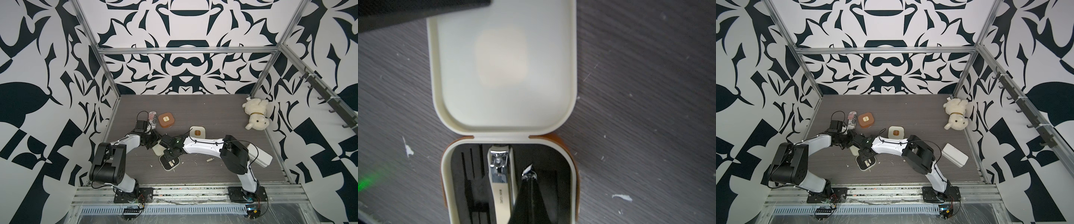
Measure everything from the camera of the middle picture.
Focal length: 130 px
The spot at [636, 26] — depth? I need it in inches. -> 3.3 in
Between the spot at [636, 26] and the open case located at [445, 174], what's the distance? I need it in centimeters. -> 18.0 cm
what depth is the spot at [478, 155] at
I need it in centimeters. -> 10.2 cm
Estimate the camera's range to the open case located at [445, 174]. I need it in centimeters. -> 10.9 cm
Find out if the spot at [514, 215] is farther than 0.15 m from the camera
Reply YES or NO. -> NO
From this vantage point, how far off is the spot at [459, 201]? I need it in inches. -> 4.6 in
